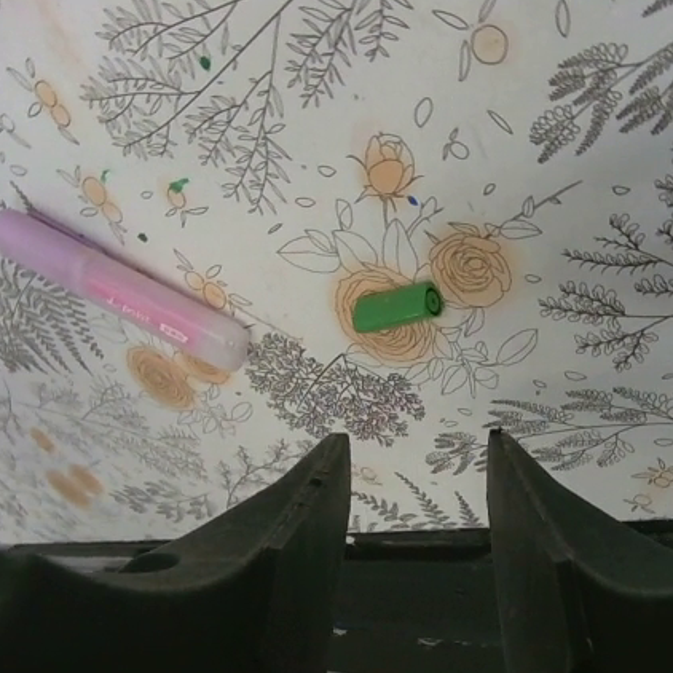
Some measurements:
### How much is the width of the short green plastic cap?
13 millimetres

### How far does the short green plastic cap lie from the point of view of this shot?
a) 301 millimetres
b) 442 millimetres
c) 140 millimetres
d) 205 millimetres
d

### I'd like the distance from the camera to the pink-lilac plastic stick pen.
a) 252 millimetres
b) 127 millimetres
a

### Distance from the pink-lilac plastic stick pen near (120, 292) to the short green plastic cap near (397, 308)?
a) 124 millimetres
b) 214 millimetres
a

